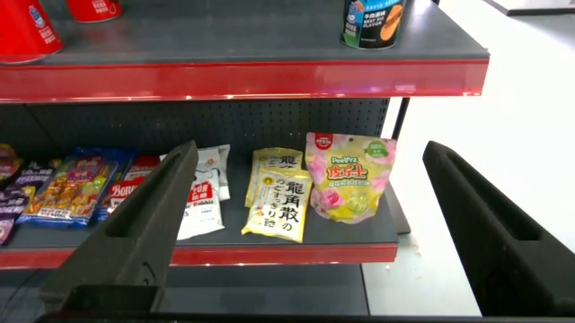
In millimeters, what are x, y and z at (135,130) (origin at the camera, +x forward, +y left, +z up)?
(794, 405, 83)

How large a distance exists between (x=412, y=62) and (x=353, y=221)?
1.353 feet

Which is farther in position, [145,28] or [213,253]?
[213,253]

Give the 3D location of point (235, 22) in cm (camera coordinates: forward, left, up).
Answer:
(43.4, 7.3, 20.5)

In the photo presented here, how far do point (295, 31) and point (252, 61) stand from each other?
91mm

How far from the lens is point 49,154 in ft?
2.754

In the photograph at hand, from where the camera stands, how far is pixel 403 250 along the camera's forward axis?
126.5cm

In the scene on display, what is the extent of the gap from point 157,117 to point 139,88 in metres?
0.422

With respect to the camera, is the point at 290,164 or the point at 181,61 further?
the point at 290,164

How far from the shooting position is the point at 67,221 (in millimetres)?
662

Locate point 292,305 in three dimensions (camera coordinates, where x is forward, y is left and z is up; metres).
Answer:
(1.019, -0.025, -0.502)

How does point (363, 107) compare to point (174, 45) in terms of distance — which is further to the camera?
point (363, 107)

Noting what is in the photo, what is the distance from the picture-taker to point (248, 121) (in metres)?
0.781

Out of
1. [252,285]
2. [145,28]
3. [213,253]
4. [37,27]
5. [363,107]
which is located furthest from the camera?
[252,285]

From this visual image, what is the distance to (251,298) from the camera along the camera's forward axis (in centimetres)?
102.9

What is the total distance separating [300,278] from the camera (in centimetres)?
107.9

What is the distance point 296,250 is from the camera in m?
0.643

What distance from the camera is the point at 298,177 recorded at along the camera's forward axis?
766 mm

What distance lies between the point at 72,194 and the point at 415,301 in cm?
118.7

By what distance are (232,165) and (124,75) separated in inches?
18.61

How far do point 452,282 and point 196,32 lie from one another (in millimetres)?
1291

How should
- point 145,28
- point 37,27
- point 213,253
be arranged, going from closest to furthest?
point 37,27 < point 145,28 < point 213,253

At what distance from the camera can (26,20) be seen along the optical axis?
32.8cm
